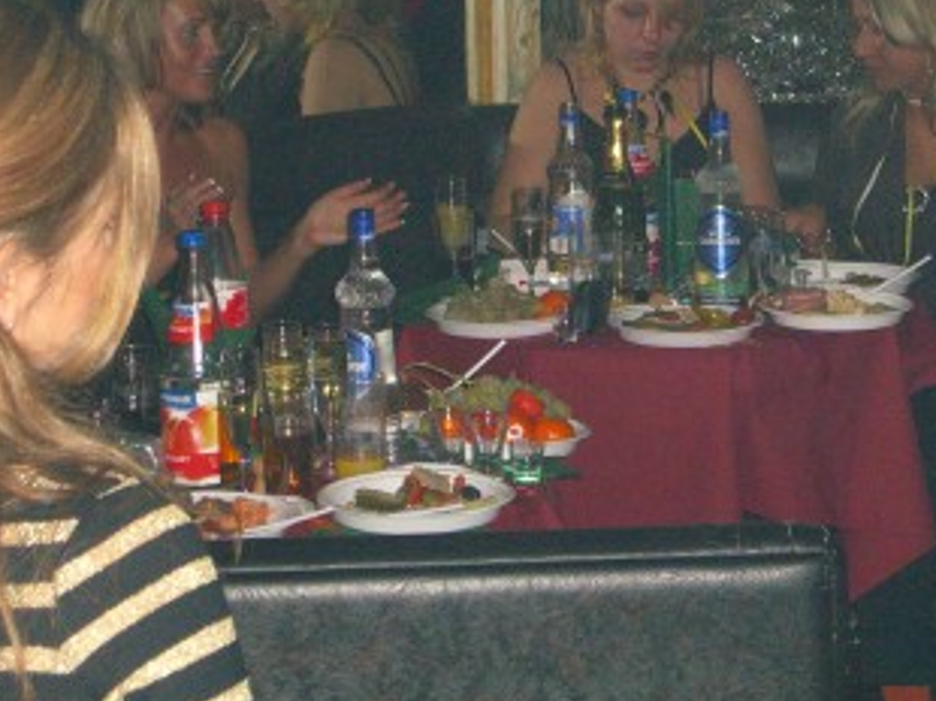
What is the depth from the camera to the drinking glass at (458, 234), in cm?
545.0
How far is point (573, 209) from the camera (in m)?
5.402
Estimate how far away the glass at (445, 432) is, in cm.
431.9
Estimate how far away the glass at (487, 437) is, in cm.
433.7
